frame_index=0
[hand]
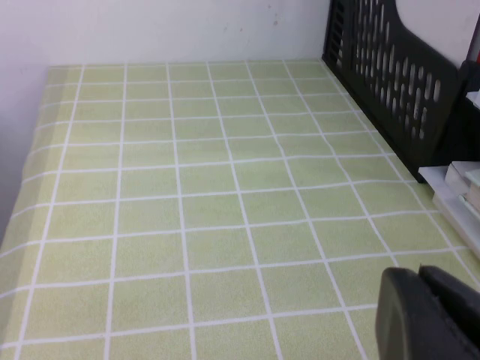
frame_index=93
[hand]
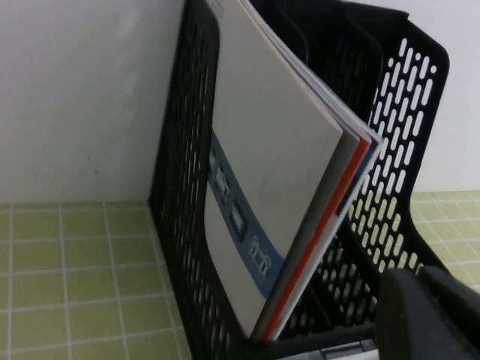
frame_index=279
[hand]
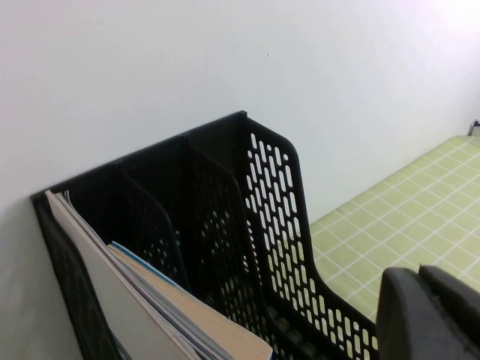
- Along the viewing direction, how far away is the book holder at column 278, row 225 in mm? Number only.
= 537
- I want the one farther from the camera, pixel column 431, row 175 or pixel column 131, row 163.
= pixel column 431, row 175
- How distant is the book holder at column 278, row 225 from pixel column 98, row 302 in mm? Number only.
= 230
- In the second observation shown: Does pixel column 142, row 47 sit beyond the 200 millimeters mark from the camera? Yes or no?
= yes
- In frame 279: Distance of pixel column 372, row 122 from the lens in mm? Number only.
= 744
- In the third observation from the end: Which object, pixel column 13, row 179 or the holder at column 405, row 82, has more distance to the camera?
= pixel column 13, row 179
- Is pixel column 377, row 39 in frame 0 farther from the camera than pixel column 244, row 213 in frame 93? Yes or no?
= yes
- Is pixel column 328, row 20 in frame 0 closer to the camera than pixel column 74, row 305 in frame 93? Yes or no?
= no
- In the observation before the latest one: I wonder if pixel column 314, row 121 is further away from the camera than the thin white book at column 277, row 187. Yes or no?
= no
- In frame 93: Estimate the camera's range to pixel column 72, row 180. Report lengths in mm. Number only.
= 530
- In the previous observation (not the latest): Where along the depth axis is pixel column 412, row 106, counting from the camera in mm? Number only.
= 484
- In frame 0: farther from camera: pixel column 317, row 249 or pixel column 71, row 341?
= pixel column 317, row 249
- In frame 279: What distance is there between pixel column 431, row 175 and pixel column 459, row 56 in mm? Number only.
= 234
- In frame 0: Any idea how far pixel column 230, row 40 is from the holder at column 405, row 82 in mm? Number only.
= 247
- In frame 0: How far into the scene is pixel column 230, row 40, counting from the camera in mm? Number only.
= 578
